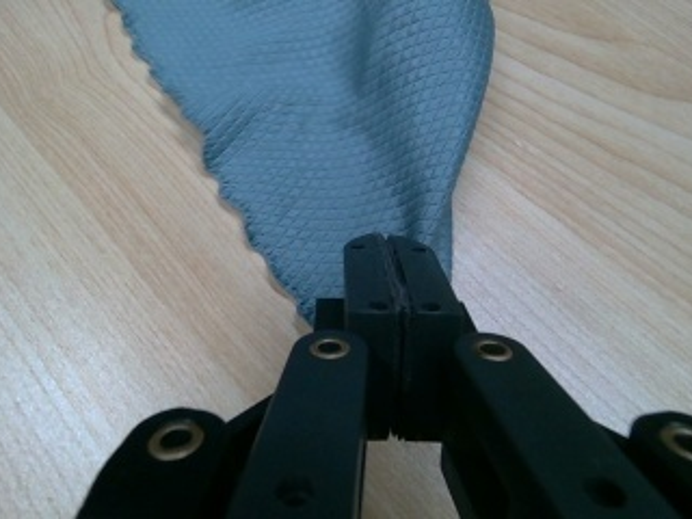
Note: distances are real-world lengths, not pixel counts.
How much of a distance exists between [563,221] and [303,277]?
0.251 ft

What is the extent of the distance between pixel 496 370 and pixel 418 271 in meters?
0.028

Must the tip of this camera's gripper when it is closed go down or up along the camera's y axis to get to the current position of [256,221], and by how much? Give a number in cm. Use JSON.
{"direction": "up", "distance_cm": 1.8}

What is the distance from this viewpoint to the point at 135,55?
0.148 m

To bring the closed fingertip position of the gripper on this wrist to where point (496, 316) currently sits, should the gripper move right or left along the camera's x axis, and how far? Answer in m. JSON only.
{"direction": "right", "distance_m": 0.029}

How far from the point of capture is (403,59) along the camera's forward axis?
12.4 centimetres

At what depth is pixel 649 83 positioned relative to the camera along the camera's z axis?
15.6 cm

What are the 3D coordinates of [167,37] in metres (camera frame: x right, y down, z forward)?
(-0.057, -0.071, 0.149)

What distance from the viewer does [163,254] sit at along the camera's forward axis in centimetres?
12.1

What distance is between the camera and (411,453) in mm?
104

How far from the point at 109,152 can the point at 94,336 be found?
54 millimetres

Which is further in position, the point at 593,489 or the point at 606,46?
the point at 606,46

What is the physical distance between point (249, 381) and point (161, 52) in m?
0.105

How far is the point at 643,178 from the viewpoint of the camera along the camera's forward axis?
0.455ft

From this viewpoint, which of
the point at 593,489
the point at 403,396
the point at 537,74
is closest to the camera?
the point at 593,489

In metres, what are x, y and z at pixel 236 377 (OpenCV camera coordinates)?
(-0.025, 0.028, 0.109)

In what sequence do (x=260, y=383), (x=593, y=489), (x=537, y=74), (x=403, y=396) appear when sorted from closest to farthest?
(x=593, y=489) → (x=403, y=396) → (x=260, y=383) → (x=537, y=74)

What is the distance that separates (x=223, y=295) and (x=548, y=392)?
0.081m

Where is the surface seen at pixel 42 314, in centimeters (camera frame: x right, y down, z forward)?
(-7.3, 1.3, 11.2)

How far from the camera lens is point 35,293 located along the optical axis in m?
0.114

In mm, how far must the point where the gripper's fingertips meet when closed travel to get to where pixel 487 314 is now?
28

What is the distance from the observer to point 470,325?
0.082 m

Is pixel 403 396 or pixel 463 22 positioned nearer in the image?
pixel 403 396

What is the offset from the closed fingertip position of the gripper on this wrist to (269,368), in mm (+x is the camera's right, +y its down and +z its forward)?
(-27, 17, -2)

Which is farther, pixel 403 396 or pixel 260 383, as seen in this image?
pixel 260 383

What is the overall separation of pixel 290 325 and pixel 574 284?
0.243ft

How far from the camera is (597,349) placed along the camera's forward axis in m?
0.115
